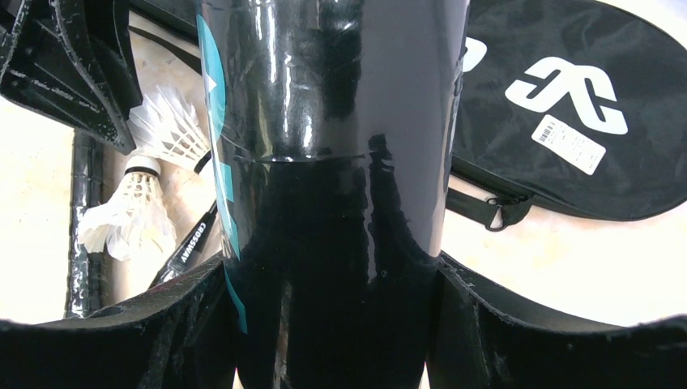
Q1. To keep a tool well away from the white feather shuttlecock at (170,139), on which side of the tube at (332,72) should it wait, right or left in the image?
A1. Right.

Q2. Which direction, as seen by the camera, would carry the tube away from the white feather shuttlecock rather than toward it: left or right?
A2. Right.

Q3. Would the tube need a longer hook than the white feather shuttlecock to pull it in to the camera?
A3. No.

